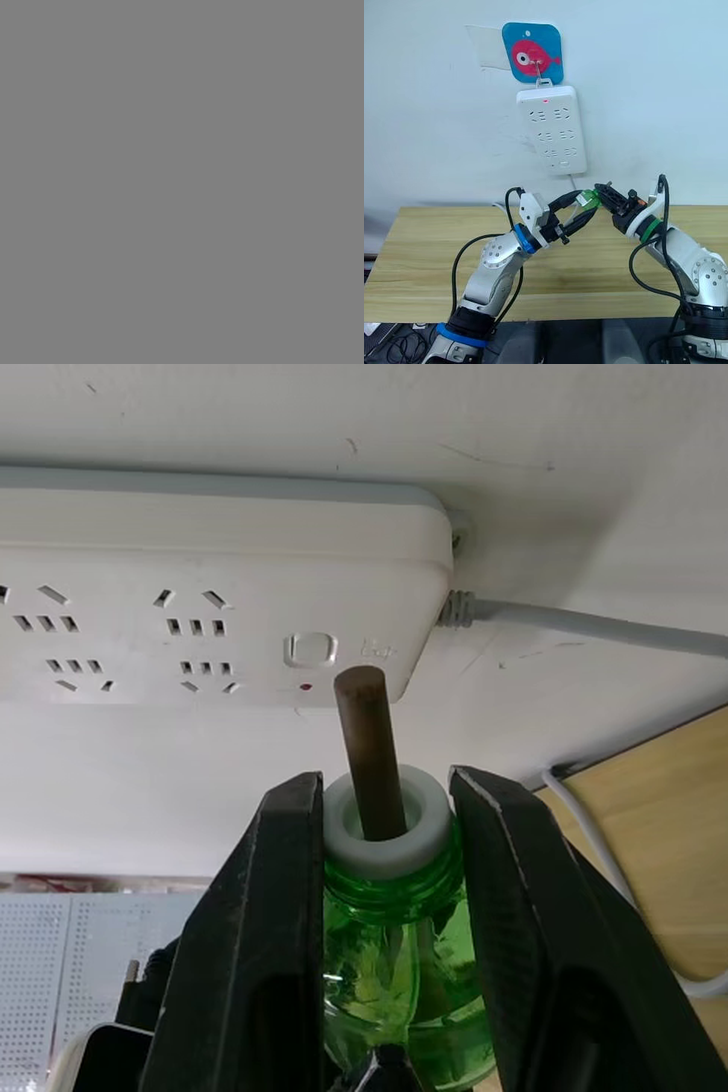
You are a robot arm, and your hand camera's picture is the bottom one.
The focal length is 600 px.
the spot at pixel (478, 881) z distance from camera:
8.4 cm
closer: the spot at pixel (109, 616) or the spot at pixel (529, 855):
the spot at pixel (529, 855)
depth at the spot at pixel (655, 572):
19.5 cm
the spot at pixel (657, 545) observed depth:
18.1 cm
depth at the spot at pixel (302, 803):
8.3 cm
